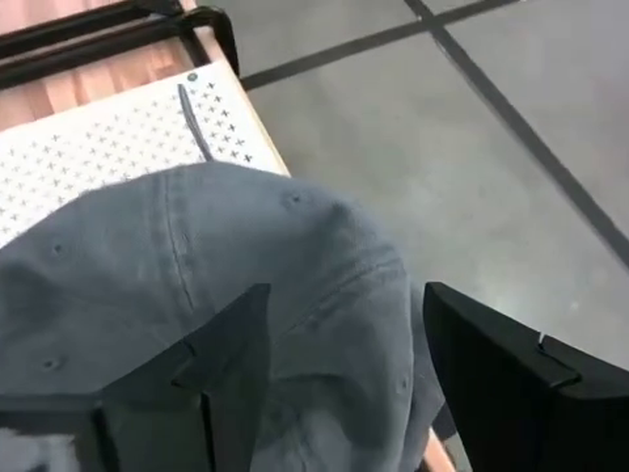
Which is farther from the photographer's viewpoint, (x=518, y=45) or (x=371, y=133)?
(x=518, y=45)

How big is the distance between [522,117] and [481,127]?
184 millimetres

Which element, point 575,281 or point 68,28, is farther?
point 575,281

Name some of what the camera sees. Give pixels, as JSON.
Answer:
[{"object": "crown", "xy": [229, 249]}]

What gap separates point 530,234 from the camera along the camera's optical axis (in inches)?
56.14

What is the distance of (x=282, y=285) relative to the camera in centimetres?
15.0

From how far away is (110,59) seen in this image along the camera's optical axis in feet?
1.882

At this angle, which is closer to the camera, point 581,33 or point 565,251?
point 565,251

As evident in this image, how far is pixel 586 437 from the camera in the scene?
0.053 meters

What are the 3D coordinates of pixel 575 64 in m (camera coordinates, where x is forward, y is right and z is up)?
(1.779, 1.112, 0.727)

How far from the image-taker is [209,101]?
352mm

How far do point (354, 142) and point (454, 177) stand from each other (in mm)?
377

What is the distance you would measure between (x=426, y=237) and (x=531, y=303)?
380mm

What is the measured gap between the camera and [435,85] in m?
1.687

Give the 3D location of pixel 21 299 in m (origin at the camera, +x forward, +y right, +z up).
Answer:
(0.159, -0.110, -0.024)

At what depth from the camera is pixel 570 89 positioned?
1717 millimetres

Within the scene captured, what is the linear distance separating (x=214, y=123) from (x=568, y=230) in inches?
57.08

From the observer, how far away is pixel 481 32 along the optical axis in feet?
6.017
